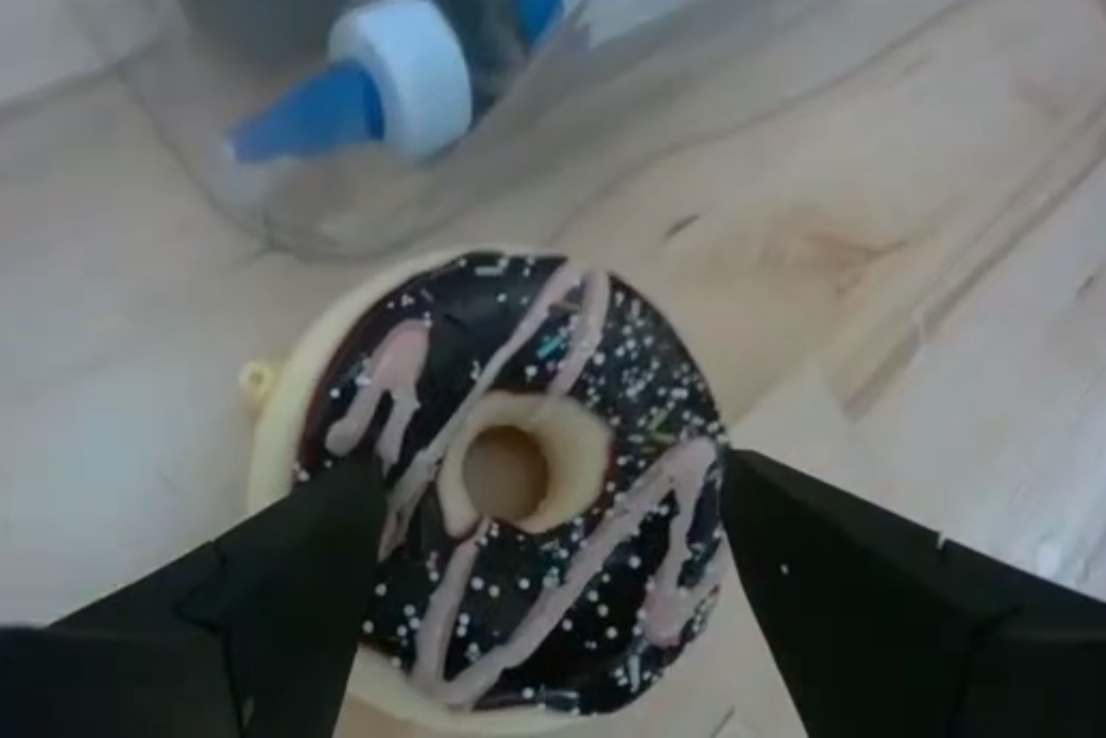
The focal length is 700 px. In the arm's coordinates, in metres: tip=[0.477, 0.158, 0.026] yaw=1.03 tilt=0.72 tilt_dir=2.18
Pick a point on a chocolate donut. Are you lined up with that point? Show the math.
Chocolate donut: pixel (516, 471)
Where the gripper would land if it went straight down: (547, 485)
Offset right in the picture ≈ -0.005 m
Offset up in the picture ≈ 0.002 m
Picture right, in the arm's axes = (cos(yaw), sin(yaw)) = (cos(1.03), sin(1.03)) = (0.515, 0.857)
Picture up, in the arm's axes = (-sin(yaw), cos(yaw)) = (-0.857, 0.515)
Move = offset right × picture right + offset up × picture up = -0.005 × (0.515, 0.857) + 0.002 × (-0.857, 0.515) = (-0.004, -0.003) m
Target = tip + move = (0.477, 0.158) + (-0.004, -0.003) = (0.473, 0.155) m
Length of the move = √((-0.004)² + (-0.003)²) = 0.005 m
Lined up (within 0.02 m)? 0.005 < 0.02, so yes
